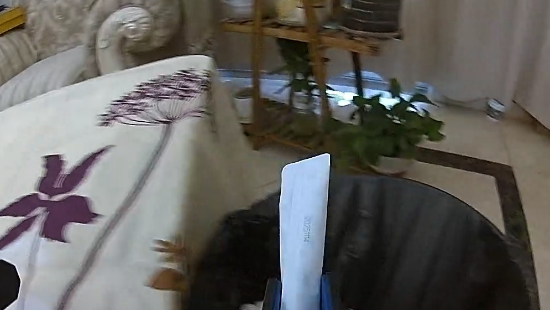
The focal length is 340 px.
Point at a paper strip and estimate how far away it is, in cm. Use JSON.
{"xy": [304, 232], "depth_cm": 13.5}
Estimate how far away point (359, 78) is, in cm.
107.3
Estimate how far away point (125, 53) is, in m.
0.833
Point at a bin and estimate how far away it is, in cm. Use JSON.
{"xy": [434, 232], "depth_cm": 29.2}
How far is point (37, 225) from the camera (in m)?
0.190
